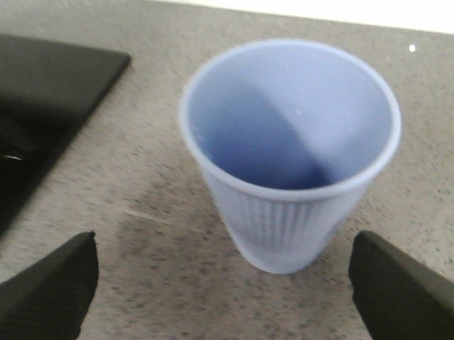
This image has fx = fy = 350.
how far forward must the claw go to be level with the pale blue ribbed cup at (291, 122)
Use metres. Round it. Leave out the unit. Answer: 0.08
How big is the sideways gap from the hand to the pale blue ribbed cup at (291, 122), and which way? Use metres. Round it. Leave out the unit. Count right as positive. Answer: 0.03
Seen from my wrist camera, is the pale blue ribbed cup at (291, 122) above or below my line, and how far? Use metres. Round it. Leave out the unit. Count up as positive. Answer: 0.03
